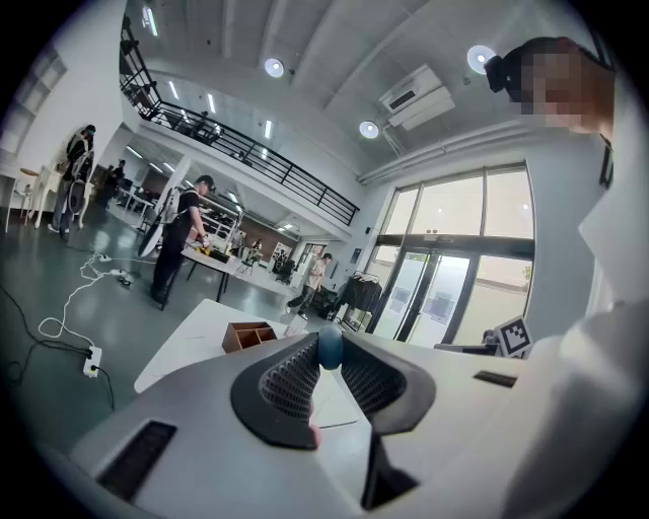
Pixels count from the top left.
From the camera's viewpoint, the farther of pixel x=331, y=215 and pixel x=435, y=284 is pixel x=331, y=215.
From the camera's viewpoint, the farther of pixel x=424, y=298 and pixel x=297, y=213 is pixel x=297, y=213.
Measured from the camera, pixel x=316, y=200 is four hundred fifty-three centimetres away.
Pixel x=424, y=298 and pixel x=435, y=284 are thirty-three centimetres apart.
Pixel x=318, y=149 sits four hundred forty-one centimetres from the camera.
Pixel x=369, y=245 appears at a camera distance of four hundred seven centimetres.
